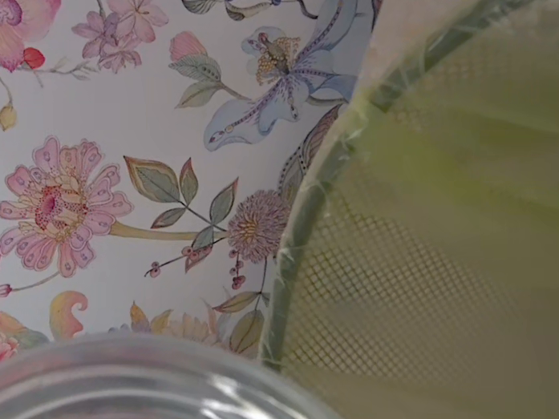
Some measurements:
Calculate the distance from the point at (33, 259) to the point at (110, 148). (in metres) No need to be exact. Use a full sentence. The distance of the point at (33, 259) from the point at (110, 148) is about 0.15 metres.
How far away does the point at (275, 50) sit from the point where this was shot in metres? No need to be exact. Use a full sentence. The depth at the point at (275, 50) is 0.65 metres.
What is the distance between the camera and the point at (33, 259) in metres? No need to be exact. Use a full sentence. The depth of the point at (33, 259) is 0.56 metres.
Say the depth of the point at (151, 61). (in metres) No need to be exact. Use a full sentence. The estimated depth of the point at (151, 61) from the camera is 0.57 metres.
